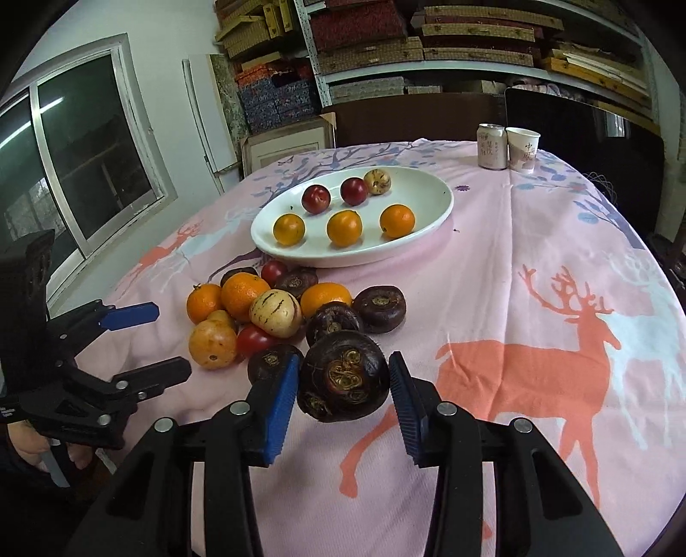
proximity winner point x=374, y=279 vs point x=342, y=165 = point x=374, y=279
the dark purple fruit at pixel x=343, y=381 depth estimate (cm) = 10.9
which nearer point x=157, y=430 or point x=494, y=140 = point x=157, y=430
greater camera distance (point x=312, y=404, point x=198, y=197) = point x=198, y=197
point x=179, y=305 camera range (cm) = 27.9
